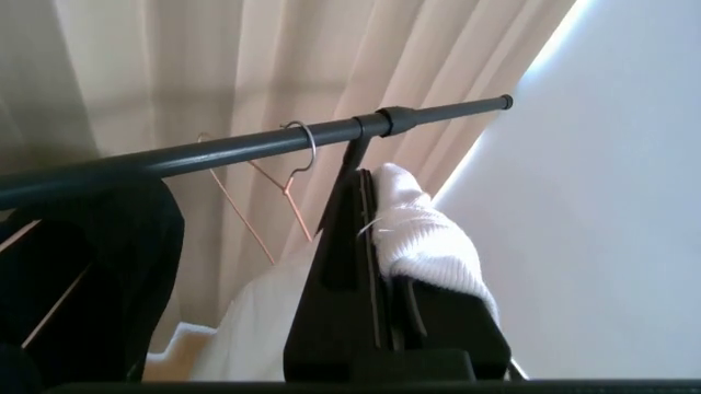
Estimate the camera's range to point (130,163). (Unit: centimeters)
24.6 cm from the camera.
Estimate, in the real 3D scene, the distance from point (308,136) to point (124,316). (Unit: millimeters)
Best guess: 371 mm.
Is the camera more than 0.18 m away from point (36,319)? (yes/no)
yes
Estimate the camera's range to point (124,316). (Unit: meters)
Approximately 0.480 m.
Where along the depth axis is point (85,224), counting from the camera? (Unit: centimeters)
It's about 41.5 cm away.
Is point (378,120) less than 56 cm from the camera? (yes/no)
yes
